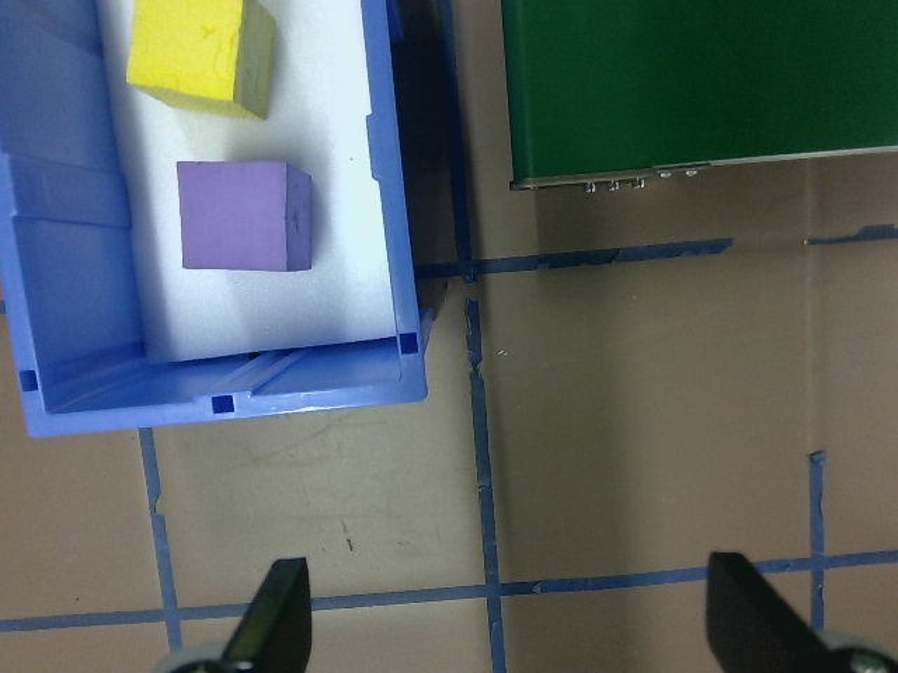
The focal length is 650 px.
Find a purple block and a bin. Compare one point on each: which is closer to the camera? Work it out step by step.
Purple block: pixel (242, 213), depth ≈ 35.6 cm
Bin: pixel (212, 400), depth ≈ 32.2 cm
Compare the depths: 32.2 < 35.6
Closer: bin
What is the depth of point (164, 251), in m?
0.418
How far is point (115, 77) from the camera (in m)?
0.404
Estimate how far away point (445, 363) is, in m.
0.460
